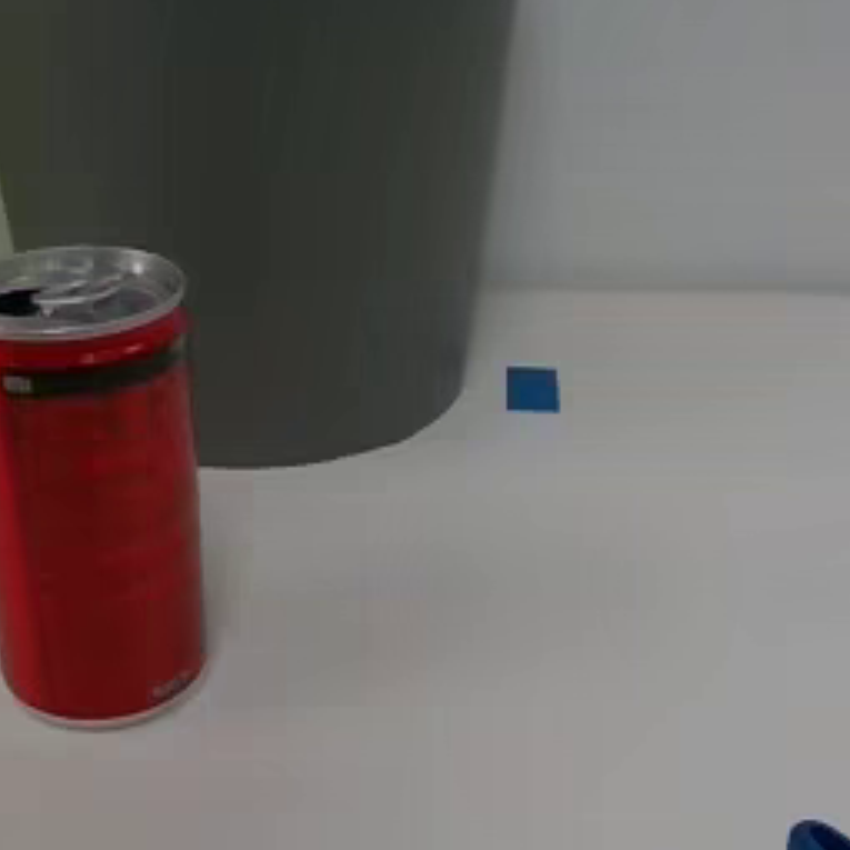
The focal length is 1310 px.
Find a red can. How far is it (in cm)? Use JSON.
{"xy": [75, 401], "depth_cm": 27.4}
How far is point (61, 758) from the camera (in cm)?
30.9
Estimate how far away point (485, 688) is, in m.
0.33
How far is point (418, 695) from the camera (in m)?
0.33
